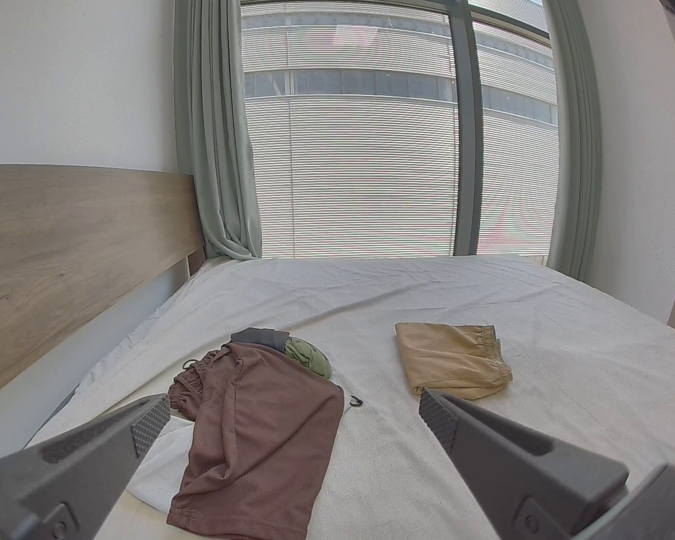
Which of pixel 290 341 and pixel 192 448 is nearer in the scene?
pixel 192 448

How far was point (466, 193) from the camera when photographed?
162.2 cm

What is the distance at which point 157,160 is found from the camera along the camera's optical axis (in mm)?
924

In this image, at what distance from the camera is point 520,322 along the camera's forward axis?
792 millimetres

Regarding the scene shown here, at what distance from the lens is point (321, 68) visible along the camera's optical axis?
1307 millimetres

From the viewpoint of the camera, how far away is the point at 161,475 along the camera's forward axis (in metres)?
0.257

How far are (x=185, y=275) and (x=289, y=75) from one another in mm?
1240

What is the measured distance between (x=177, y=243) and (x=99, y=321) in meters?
0.571

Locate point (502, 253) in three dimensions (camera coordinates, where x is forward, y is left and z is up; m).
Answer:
(1.738, -1.140, 0.106)

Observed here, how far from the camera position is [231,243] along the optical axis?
133.5 centimetres

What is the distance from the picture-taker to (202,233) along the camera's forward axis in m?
1.313

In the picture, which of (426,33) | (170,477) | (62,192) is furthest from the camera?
(426,33)

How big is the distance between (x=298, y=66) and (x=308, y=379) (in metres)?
1.579

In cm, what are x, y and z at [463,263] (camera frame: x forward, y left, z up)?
(145.0, -69.8, 3.4)

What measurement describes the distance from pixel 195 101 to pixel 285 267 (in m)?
0.969

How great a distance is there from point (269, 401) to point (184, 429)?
0.481 ft

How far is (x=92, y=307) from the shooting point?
492mm

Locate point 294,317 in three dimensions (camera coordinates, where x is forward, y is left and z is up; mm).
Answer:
(798, 128, -145)

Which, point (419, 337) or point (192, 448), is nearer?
point (192, 448)

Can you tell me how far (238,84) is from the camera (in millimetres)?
1119

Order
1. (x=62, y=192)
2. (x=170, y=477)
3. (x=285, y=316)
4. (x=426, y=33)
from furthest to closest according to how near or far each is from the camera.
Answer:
1. (x=426, y=33)
2. (x=285, y=316)
3. (x=62, y=192)
4. (x=170, y=477)

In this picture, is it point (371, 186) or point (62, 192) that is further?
point (371, 186)

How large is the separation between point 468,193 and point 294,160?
108.7cm
